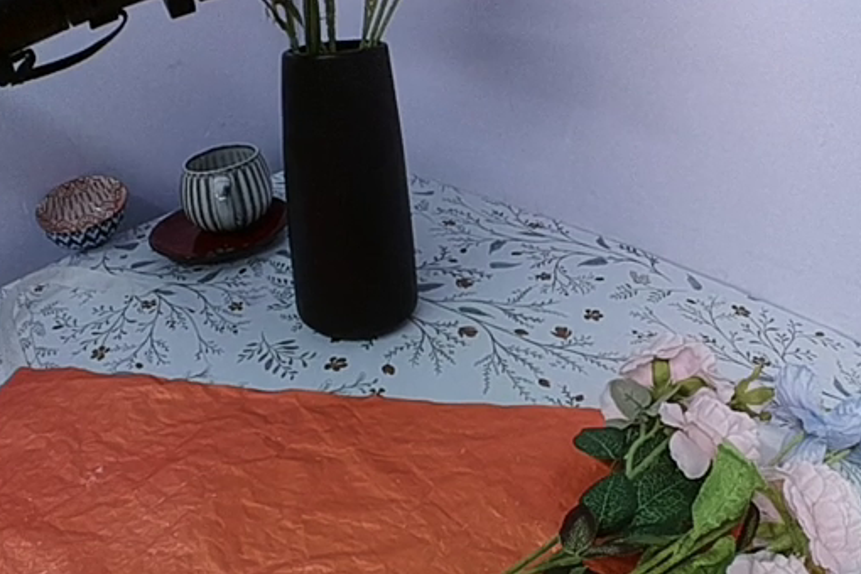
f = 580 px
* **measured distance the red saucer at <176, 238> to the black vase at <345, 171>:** 11.5 inches.
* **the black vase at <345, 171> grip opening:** 3.4 inches.
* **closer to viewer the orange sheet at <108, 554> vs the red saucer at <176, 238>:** The orange sheet.
